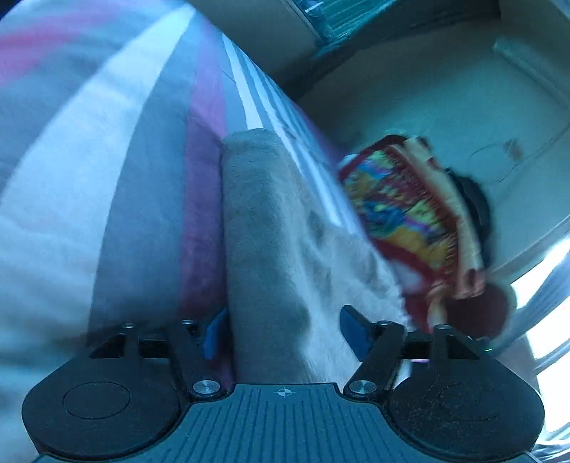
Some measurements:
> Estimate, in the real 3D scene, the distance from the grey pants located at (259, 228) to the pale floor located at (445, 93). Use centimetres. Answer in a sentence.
As the crow flies, the grey pants located at (259, 228) to the pale floor located at (445, 93) is 207.8 cm.
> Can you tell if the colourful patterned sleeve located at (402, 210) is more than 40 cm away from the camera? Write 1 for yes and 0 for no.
1
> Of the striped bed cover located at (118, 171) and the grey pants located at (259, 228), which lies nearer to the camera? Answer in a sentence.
Of the two, the striped bed cover located at (118, 171) and the grey pants located at (259, 228), the one nearest the camera is the striped bed cover.
